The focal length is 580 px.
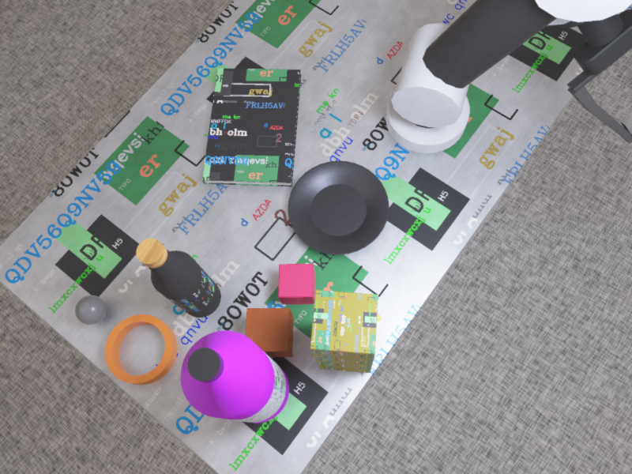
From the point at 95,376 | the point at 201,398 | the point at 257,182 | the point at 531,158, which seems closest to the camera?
the point at 201,398

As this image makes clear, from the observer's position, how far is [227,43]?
1010 millimetres

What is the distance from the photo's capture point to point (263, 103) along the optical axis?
3.117 feet

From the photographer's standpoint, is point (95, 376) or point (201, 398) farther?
point (95, 376)

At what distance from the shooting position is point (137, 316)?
83.6cm

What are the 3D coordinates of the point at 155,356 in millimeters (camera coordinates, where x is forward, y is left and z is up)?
(840, 233, -173)

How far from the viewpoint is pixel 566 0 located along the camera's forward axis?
0.564 metres

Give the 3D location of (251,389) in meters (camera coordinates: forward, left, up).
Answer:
(0.576, 0.064, -0.151)

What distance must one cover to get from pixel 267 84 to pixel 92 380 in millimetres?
1206

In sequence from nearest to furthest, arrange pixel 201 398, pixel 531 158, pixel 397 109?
pixel 201 398 < pixel 397 109 < pixel 531 158

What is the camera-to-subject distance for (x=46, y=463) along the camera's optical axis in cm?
168.4

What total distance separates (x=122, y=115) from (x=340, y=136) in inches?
53.33

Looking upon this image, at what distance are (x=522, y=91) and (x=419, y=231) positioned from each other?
0.298m

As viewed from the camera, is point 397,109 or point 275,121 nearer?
point 397,109

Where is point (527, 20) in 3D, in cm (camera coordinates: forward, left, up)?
(62.5, -22.8, 23.3)

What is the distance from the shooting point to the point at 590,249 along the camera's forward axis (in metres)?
1.789

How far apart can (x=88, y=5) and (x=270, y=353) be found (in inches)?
76.46

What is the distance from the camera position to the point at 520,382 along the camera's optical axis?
1675mm

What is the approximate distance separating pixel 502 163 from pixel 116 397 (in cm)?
135.1

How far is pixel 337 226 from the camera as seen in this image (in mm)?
883

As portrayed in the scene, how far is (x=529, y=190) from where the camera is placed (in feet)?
6.115

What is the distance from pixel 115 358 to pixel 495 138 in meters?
0.665

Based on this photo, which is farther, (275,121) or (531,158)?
(531,158)
